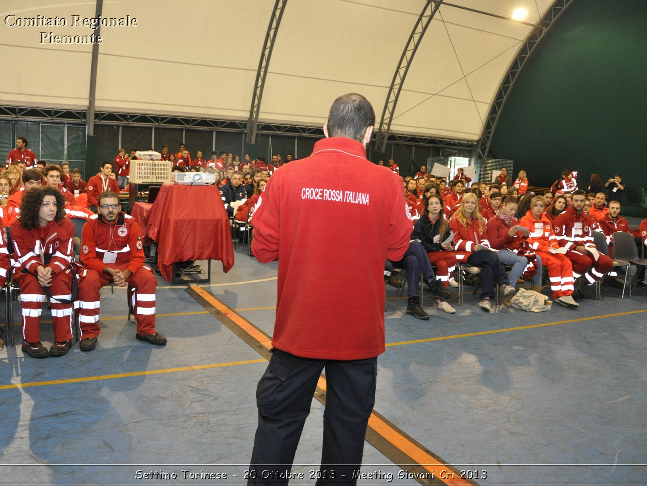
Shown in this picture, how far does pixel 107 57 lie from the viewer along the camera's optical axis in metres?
15.8

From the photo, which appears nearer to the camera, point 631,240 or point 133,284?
point 133,284

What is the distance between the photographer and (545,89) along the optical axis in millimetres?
21250

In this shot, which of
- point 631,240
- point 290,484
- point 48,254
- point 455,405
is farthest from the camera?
point 631,240

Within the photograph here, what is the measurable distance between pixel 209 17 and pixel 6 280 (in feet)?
44.5

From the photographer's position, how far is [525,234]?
6.99 meters

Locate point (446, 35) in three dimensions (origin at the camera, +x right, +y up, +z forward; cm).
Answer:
(453, 765, 1921)

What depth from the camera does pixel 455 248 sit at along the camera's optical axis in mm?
6836

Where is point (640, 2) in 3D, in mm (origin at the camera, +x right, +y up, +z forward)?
(11054, 8371, 18297)

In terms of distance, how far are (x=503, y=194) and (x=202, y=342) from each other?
7769 mm

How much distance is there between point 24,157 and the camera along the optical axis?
12572 millimetres

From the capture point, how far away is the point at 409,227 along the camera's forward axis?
7.20 ft

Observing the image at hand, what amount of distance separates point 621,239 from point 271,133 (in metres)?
15.5

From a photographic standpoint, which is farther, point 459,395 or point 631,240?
point 631,240

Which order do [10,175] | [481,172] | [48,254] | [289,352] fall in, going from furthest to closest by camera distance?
[481,172], [10,175], [48,254], [289,352]

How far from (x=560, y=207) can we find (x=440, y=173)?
14.0m

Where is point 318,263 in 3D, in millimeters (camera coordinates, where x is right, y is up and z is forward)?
(-22, -79, 1994)

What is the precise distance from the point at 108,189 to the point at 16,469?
854cm

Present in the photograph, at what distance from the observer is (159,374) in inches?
160

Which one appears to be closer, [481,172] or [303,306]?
[303,306]

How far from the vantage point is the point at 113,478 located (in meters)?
2.66

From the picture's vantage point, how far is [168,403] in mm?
3550

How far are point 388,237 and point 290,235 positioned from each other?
42 cm
